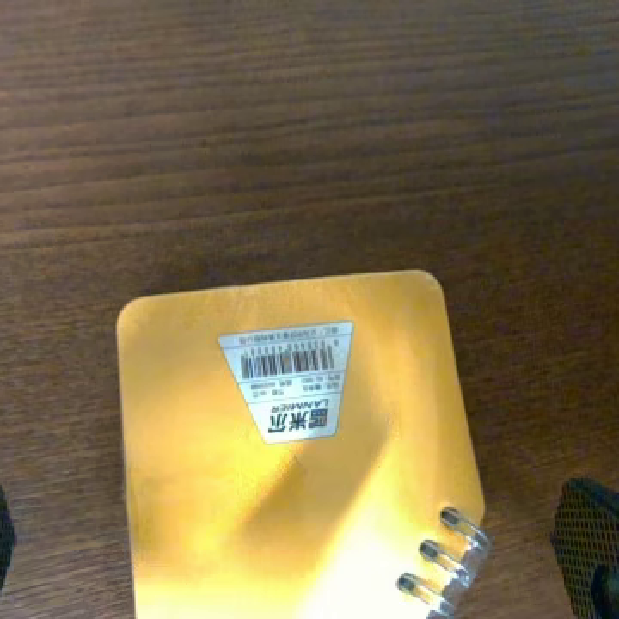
Please estimate the fingertips' distance from the yellow spiral notebook @ <289, 449>.
1) 30 millimetres 2) 17 millimetres 3) 94 millimetres 4) 53 millimetres
-> 1)
